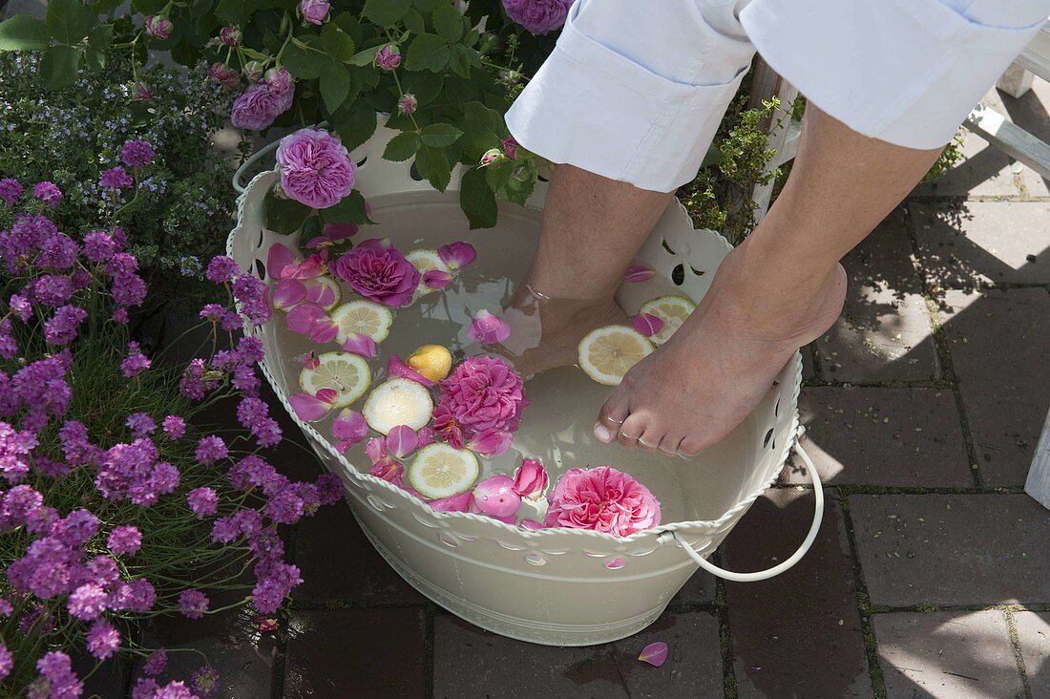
[request] Which of the two, the paving stone at 578,667 or the white tub handle grip at 783,564, is further from the camera?
[reply] the paving stone
[request] Which of the two, the lemon slice at 443,471 or point 989,254, is further from the camera?
[reply] point 989,254
[request] Which of the two, point 920,30 or point 622,229, is further from the camera?
[reply] point 622,229
